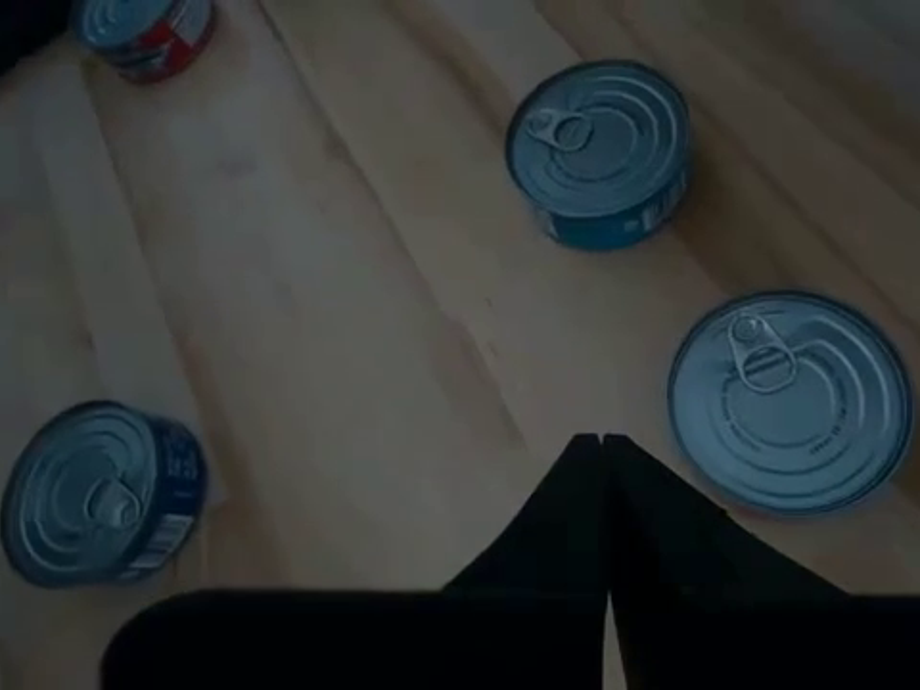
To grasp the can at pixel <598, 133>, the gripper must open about eighty-two millimetres.
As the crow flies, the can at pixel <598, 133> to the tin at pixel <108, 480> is two hundred seventy-seven millimetres.
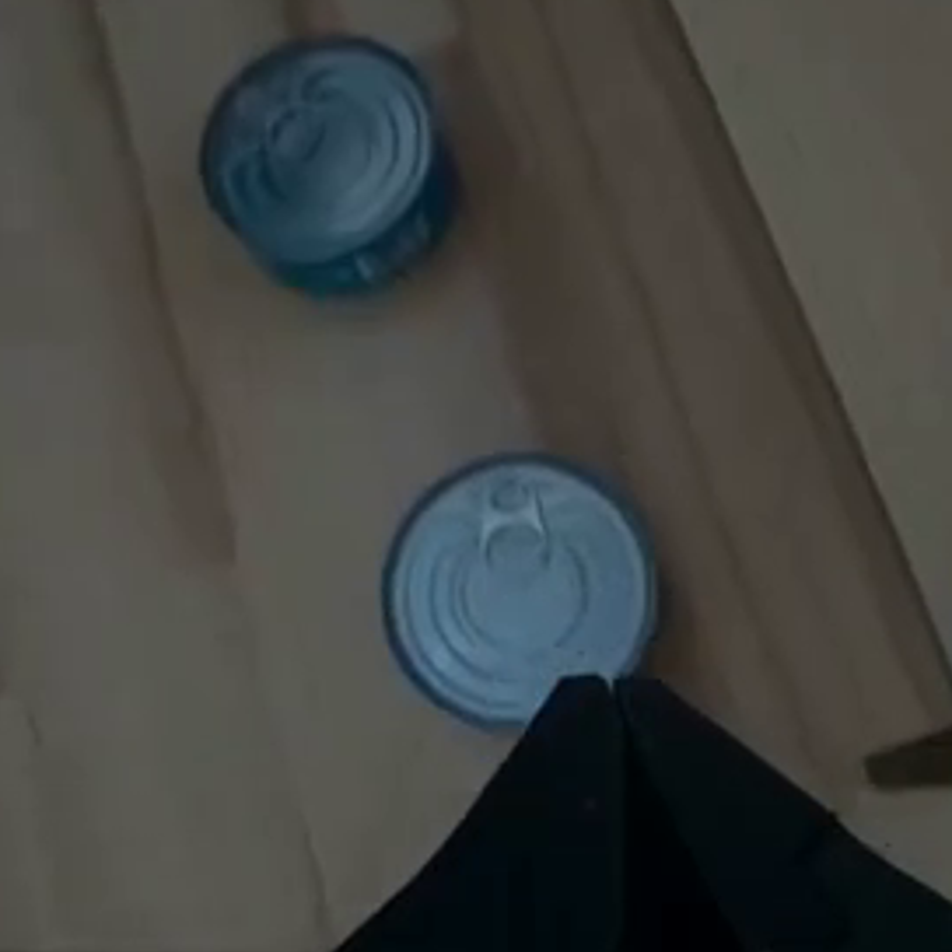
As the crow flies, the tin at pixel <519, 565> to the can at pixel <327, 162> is one hundred fifty-eight millimetres.
